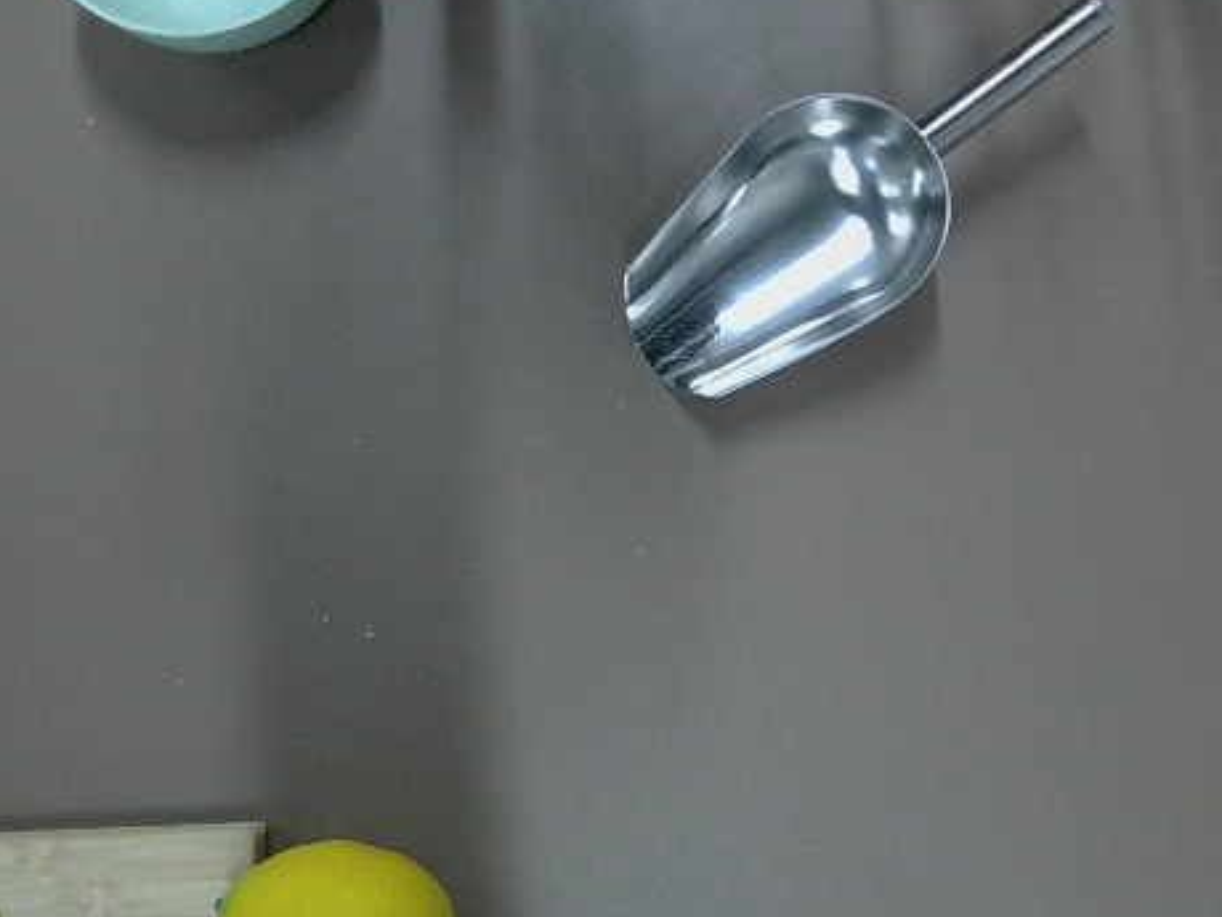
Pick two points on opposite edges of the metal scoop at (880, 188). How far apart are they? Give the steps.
True size ≈ 8.7 cm
Opposite edges: (794, 102), (941, 249)
Size in pixels = sqrt((941 - 794)^2 + (249 - 102)^2) = 208 px
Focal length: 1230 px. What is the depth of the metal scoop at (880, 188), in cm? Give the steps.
Depth = focal length * true size / size in pixels = 1230 * 8.7 / 208 = 51.4 cm
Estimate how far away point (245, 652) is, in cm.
51.1
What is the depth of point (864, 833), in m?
0.506
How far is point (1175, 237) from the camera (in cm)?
55.0
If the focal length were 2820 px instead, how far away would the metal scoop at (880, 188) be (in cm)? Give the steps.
Depth = focal length * true size / size in pixels = 2820 * 8.7 / 208 = 118.0 cm
